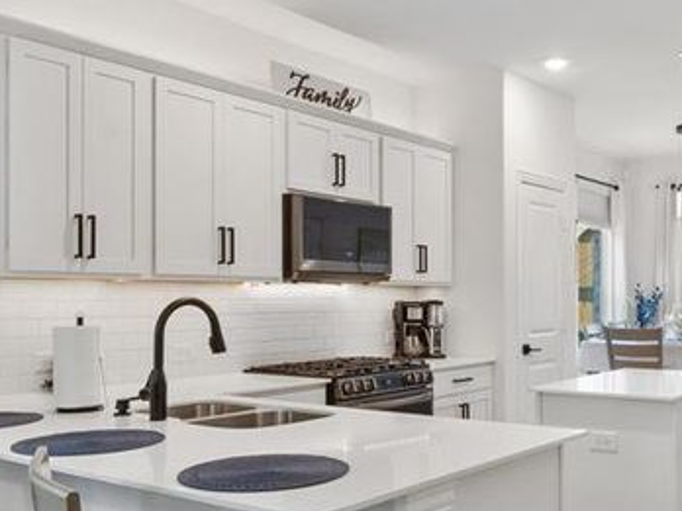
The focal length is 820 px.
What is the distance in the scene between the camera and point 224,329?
4405 mm

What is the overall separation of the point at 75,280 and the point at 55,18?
1140 millimetres

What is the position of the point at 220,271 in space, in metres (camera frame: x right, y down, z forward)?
(-0.55, 0.08, 4.05)

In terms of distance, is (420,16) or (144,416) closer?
(144,416)

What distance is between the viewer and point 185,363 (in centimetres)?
418

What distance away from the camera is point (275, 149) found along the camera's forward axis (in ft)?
14.3

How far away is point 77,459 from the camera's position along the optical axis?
6.65ft

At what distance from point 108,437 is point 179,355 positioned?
1.85 m

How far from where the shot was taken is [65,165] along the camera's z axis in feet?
11.5

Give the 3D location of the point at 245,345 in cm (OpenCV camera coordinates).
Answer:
(-48, 49, 449)

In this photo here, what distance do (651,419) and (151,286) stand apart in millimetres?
2378

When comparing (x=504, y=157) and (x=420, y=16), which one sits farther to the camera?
(x=504, y=157)

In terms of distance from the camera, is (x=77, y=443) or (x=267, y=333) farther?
(x=267, y=333)

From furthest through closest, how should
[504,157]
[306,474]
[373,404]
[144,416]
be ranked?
[504,157] > [373,404] > [144,416] > [306,474]

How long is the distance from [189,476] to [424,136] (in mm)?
3923

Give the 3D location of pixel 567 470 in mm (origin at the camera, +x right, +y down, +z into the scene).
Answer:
(983, 932, 3409)

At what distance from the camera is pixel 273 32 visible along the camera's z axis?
4.68 meters

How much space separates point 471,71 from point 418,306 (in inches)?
62.6

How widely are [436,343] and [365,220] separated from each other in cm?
110

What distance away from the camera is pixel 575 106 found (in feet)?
20.1

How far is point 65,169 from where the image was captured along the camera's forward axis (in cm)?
351

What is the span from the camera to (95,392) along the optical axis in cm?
308

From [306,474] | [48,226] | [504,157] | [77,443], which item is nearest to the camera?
[306,474]
